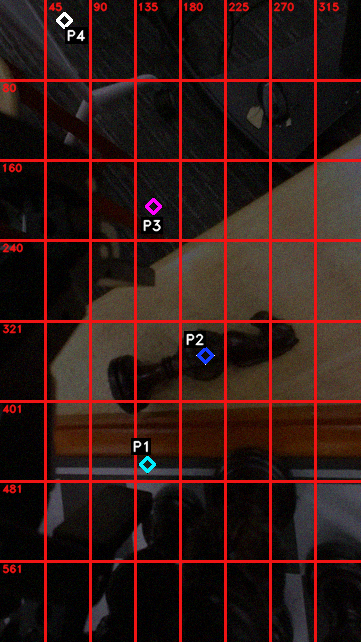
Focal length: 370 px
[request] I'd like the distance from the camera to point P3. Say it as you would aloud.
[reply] One hundred twenty-eight centimetres.
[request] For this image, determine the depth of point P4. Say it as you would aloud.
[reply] One hundred forty centimetres.
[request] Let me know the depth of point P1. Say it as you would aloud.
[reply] Nineteen centimetres.
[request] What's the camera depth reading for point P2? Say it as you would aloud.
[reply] Seventeen centimetres.
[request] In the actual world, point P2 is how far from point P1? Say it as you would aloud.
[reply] Seven centimetres.
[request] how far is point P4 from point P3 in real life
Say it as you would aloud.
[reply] Eighty-three centimetres.
